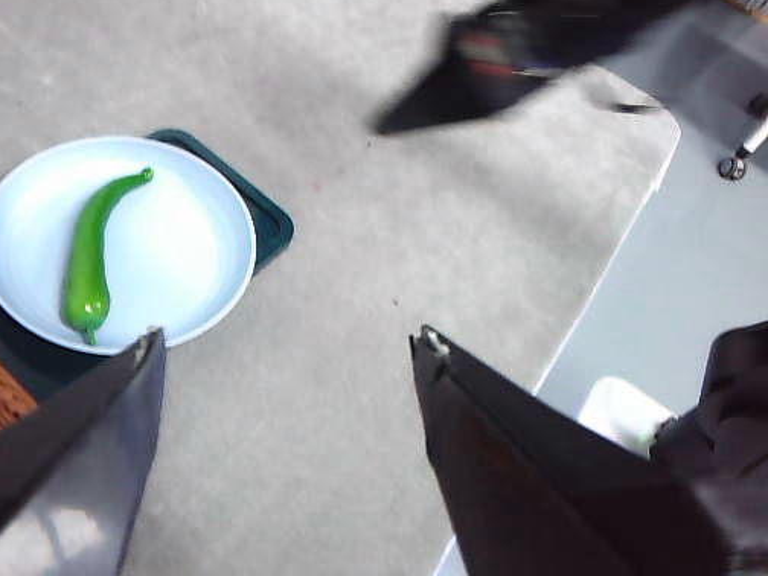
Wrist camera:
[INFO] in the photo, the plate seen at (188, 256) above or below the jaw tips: above
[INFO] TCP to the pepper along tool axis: 14.1 inches
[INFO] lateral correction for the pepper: left
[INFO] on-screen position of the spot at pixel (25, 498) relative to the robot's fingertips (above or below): below
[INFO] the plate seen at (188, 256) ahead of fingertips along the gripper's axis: 15.6 inches
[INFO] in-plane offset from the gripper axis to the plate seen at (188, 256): left by 3.3 inches, down by 6.2 inches
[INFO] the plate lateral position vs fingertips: left by 3.3 inches
